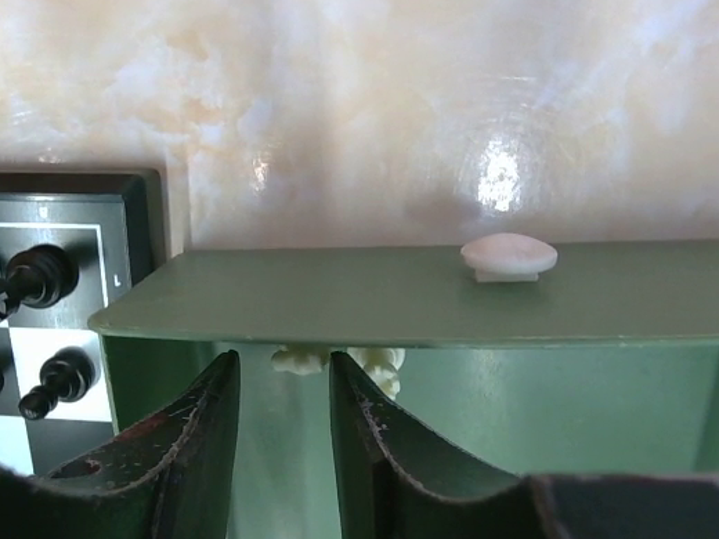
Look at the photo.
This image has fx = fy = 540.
Measured horizontally, which side edge of the photo is a longer distance from the pawn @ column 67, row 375: right or left?
Right
Does dragging the pawn rightward take it away from the middle of the image?
No
